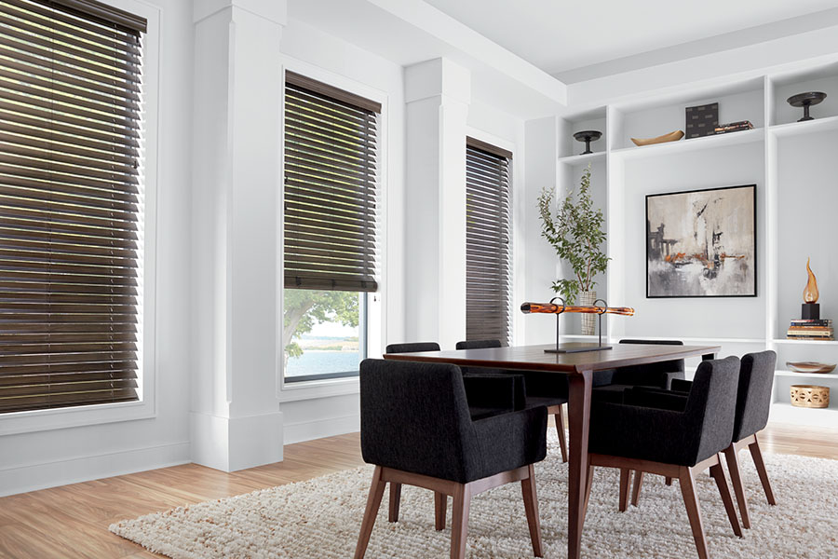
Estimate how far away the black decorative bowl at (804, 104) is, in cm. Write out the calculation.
Edges: (786, 99), (825, 98)
Real size: about 30.0 cm
Apparent size = sqrt((825 - 786)^2 + (99 - 98)^2) = 39 px
Focal length: about 660 px
Distance = focal length * real size / apparent size = 660 * 30.0 / 39 = 507.7 cm
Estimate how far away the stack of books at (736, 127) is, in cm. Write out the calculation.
Edges: (714, 131), (753, 124)
Real size: about 32.6 cm
Apparent size = sqrt((753 - 714)^2 + (131 - 124)^2) = 40 px
Distance = focal length * real size / apparent size = 660 * 32.6 / 40 = 537.9 cm
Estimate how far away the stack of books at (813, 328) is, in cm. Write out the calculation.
Edges: (787, 329), (833, 329)
Real size: about 36.0 cm
Apparent size = 833 - 787 = 46 px
Distance = focal length * real size / apparent size = 660 * 36.0 / 46 = 516.5 cm
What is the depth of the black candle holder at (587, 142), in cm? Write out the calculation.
Edges: (572, 136), (601, 136)
Real size: about 27.8 cm
Apparent size = 601 - 572 = 29 px
Distance = focal length * real size / apparent size = 660 * 27.8 / 29 = 632.7 cm
